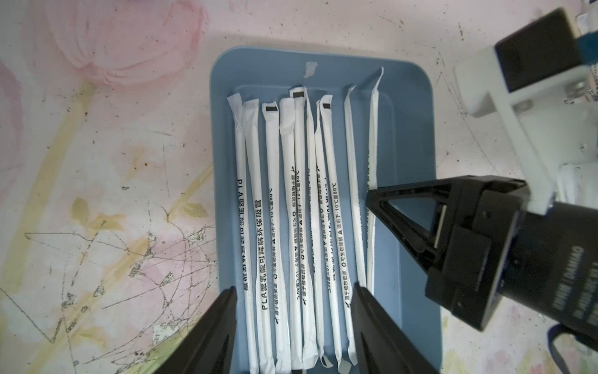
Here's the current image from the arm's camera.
> Which way must you shift to be aligned with the shallow blue-grey plastic storage box near column 258, row 73: left or right? Answer in JSON.
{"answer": "left"}
> How far ahead of the fingertips is the shallow blue-grey plastic storage box near column 258, row 73, measured along the gripper's pointing direction (meters)? Answer in JSON.
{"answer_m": 0.131}
